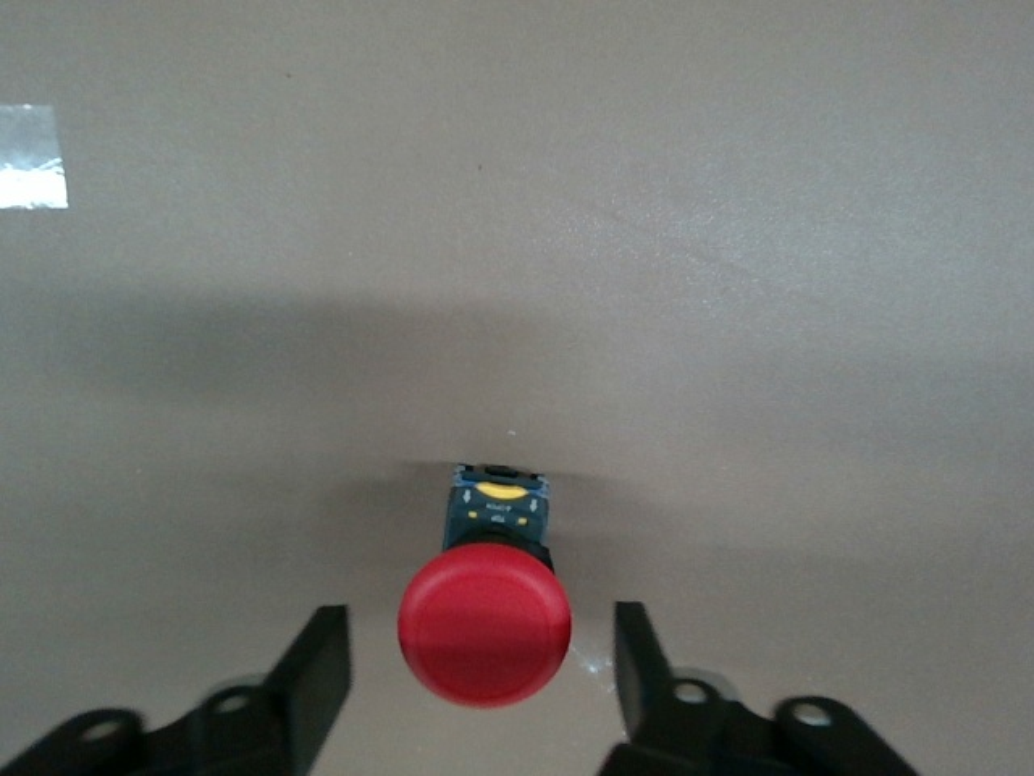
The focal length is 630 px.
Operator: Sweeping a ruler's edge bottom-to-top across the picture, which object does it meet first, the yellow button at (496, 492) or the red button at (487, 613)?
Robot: the red button
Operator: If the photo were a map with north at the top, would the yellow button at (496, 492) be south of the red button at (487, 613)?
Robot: no
